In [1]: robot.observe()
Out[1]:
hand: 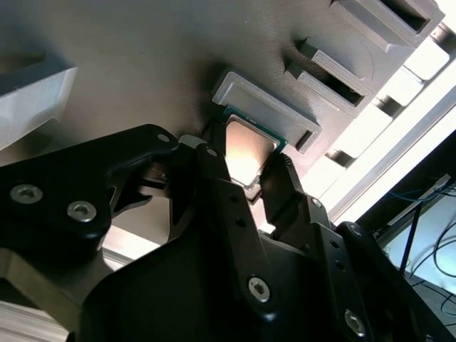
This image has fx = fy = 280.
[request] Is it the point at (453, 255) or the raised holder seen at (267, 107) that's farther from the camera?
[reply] the point at (453, 255)
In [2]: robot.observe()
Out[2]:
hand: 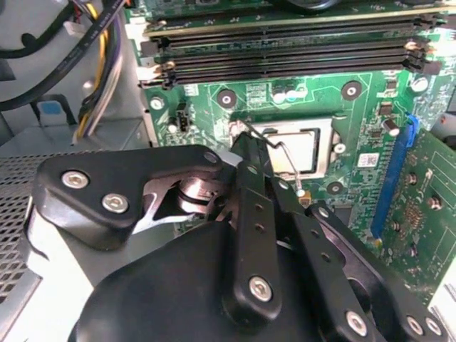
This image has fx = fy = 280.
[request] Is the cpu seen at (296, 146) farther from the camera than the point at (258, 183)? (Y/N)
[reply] Y
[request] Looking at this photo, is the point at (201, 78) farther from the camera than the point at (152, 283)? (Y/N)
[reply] Y
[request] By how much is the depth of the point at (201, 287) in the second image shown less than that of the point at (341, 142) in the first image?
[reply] 10.6 cm
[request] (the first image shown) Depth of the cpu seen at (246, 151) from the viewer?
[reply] about 15.5 cm
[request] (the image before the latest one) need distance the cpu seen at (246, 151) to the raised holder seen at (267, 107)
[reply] about 2.7 cm
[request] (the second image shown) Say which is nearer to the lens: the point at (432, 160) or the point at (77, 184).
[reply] the point at (77, 184)
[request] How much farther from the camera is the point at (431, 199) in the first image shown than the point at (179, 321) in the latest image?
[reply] 100.1 cm
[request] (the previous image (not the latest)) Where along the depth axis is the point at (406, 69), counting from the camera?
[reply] about 15.0 cm
